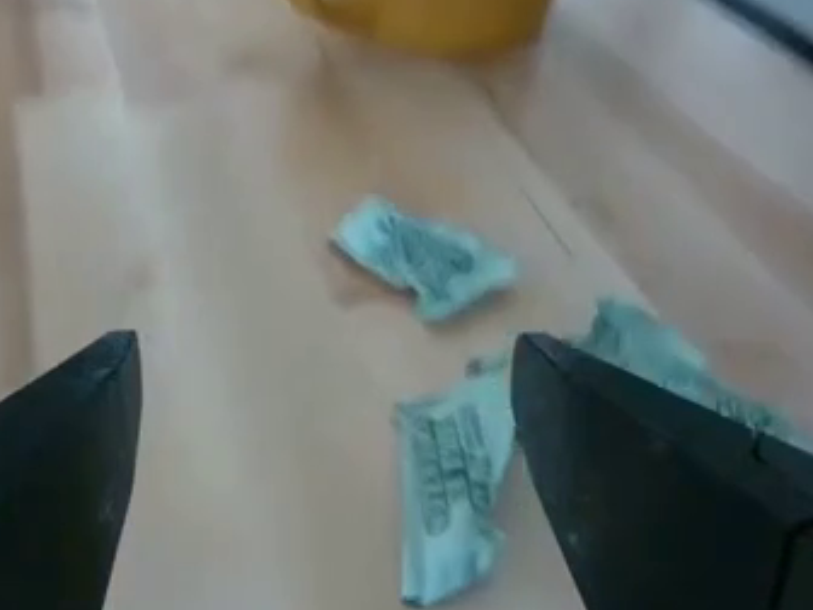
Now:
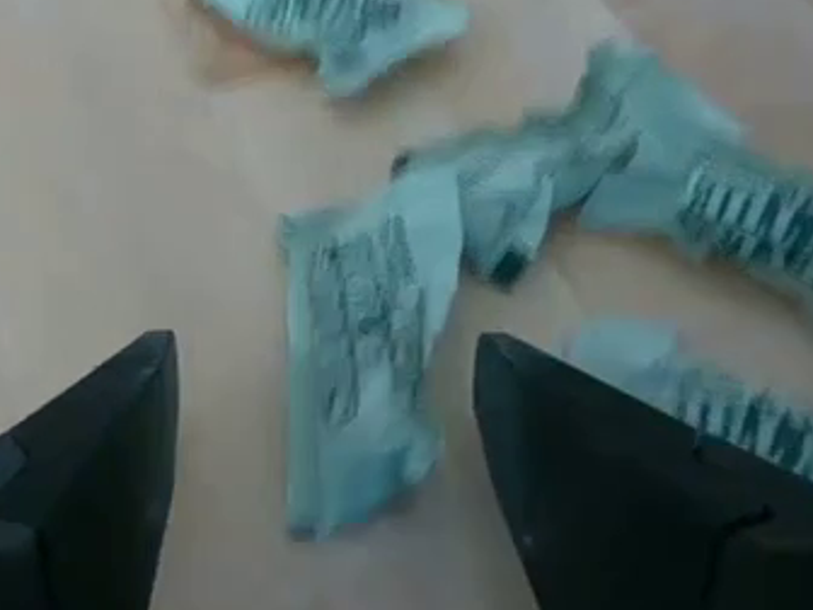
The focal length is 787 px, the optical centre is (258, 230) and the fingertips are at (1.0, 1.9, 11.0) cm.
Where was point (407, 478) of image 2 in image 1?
[479, 567]
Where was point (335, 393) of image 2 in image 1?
[433, 514]
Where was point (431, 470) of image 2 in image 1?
[494, 564]
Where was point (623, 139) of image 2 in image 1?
[620, 359]
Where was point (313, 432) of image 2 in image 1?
[419, 538]
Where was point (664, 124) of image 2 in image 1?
[649, 351]
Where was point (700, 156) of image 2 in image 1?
[672, 376]
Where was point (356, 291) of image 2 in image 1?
[446, 451]
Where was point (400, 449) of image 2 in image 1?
[476, 550]
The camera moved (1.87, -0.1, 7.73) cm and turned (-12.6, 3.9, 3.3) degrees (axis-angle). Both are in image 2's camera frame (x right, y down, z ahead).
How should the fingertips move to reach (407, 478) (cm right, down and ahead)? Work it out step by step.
Same point in image 1: (479, 567)
Lens distortion: small
With the camera's turn undone = (479, 567) rotated by (12.6, -3.9, -3.3) degrees = (423, 363)
Disparity in y = 363 − 478 = -115 px
Pixels from centre = 363 − 230 = 133 px
Depth = (focal length × move down − pixels from centre × move ahead) / disparity = (787 × (-0.1) − 133 × 7.73) / (-115) = (-78.7 − 1028.09) / (-115) = -1106.79 / (-115) = 9.6 cm
Right of the camera = (x − centre x) × depth / focal length = (407 − 258) × 9.6 / 787 = 1.8 cm
Down from the camera = (y − centre y) × depth / focal length = (478 − 230) × 9.6 / 787 = 3.0 cm
Offset = (right, down, depth) − fingertips = (1.8, 3.0, 9.6) − (1.0, 1.9, 11.0) = (0.8, 1.1, -1.4) cm
Between the fingers? yes
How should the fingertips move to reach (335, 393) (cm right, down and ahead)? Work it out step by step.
Same point in image 1: (433, 514)
Lens distortion: small
With the camera's turn undone = (433, 514) rotated by (12.6, -3.9, -3.3) degrees = (380, 320)
Disparity in y = 320 − 393 = -73 px
Pixels from centre = 320 − 230 = 90 px
Depth = (focal length × move down − pixels from centre × move ahead) / disparity = (787 × (-0.1) − 90 × 7.73) / (-73) = (-78.7 − 695.7) / (-73) = -774.4 / (-73) = 10.6 cm
Right of the camera = (x − centre x) × depth / focal length = (335 − 258) × 10.6 / 787 = 1.0 cm
Down from the camera = (y − centre y) × depth / focal length = (393 − 230) × 10.6 / 787 = 2.2 cm
Offset = (right, down, depth) − fingertips = (1.0, 2.2, 10.6) − (1.0, 1.9, 11.0) = (0.0, 0.3, -0.4) cm
Between the fingers? yes
